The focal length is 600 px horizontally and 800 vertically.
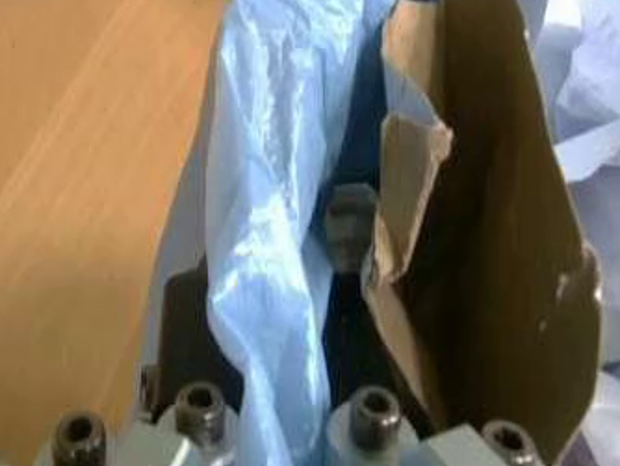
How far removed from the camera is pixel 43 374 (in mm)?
418

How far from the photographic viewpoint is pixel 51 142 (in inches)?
19.58

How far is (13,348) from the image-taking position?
1.367 feet

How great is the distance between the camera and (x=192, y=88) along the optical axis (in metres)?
0.58

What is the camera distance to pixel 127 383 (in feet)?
1.45

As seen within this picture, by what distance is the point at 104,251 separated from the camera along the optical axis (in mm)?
477

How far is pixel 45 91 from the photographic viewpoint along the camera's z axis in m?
0.52
